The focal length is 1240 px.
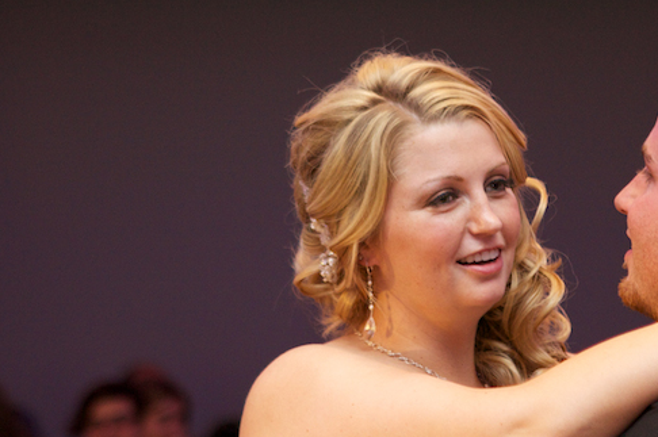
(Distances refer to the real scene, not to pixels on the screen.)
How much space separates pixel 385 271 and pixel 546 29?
16.0ft

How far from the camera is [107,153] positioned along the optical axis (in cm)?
672

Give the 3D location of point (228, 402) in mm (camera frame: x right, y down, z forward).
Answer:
(-529, 975, 6657)

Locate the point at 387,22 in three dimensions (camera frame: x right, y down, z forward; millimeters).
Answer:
(318, -1060, 6654)

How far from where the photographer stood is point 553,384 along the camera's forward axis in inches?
55.6

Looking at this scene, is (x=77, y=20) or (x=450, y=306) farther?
(x=77, y=20)

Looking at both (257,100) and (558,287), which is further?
(257,100)

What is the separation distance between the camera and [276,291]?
6.70 metres

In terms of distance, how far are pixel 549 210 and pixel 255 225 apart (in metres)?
1.59

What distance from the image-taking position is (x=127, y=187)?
6718 millimetres

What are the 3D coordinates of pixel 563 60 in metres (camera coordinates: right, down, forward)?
(1.28, -0.86, 6.64)

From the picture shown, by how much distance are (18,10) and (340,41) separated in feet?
5.59

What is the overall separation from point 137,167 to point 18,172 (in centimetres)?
62

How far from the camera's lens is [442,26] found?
6661 mm

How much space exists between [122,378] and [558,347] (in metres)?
4.50

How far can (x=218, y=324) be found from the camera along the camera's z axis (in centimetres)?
669

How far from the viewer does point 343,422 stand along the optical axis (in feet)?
5.58

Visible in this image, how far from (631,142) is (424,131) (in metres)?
4.94

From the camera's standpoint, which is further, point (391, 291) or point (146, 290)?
point (146, 290)

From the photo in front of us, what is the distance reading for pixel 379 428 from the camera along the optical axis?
164cm

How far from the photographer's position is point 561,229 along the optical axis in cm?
669
